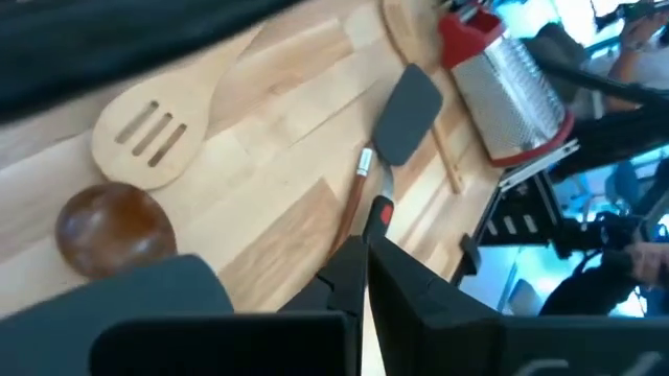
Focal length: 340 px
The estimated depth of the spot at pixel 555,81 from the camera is 57.9 cm.
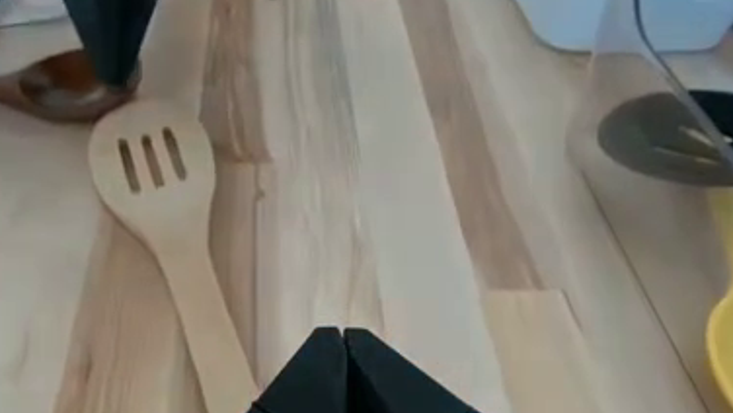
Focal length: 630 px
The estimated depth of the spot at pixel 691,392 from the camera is 26.4 cm.
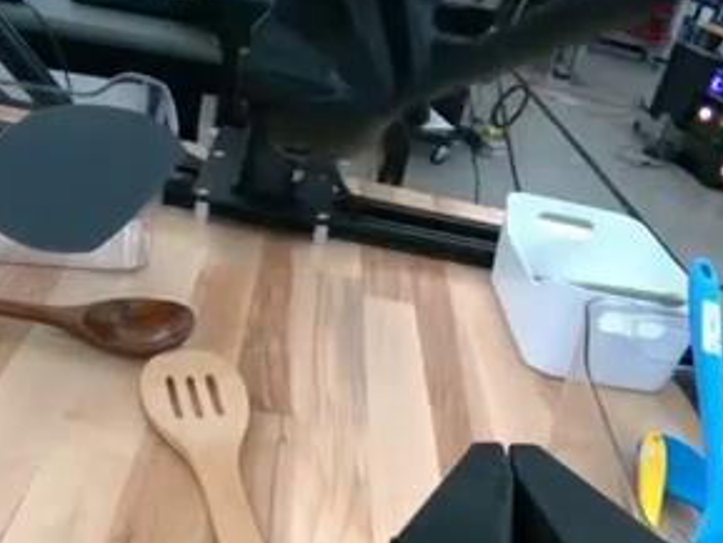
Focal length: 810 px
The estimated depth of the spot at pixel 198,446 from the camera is 45.9 cm.
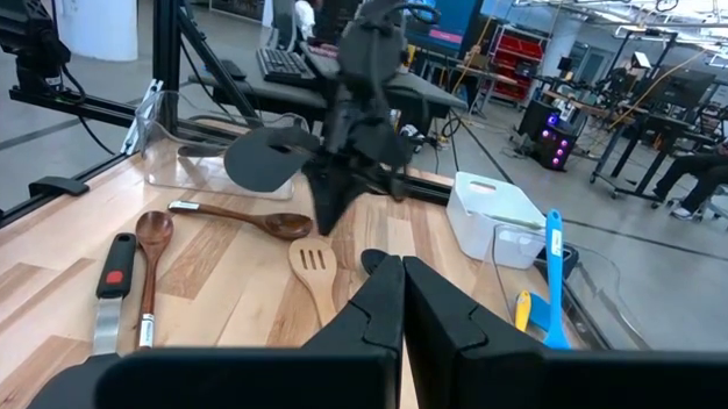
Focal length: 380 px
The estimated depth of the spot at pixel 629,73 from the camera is 437.0 cm.
